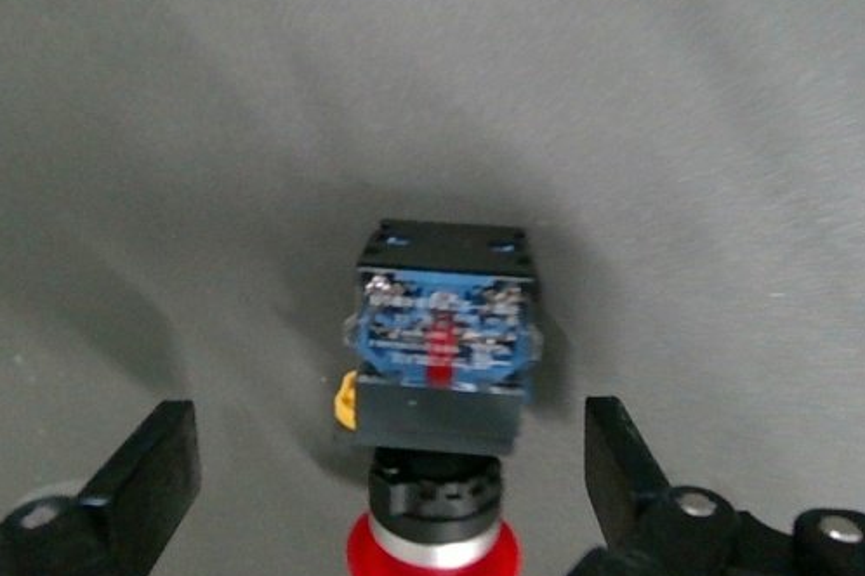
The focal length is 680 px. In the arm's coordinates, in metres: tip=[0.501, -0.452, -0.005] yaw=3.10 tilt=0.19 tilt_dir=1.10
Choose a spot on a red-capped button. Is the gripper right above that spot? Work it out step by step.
Red-capped button: pixel (440, 347)
Spot straight below the gripper: (393, 443)
Offset right in the image ≈ 0.014 m
Offset up in the image ≈ 0.042 m
Image right, in the arm's axes = (cos(yaw), sin(yaw)) = (cos(3.10), sin(3.10)) = (-0.999, 0.042)
Image up, in the arm's axes = (-sin(yaw), cos(yaw)) = (-0.042, -0.999)
Move = offset right · image right + offset up · image up = 0.014 · (-0.999, 0.042) + 0.042 · (-0.042, -0.999) = (-0.016, -0.041) m
New position = tip + move = (0.501, -0.452) + (-0.016, -0.041) = (0.485, -0.493) m
Length of the move = √((-0.016)² + (-0.041)²) = 0.044 m
Lined up (within 0.02 m)? 0.044 ≥ 0.02, so no
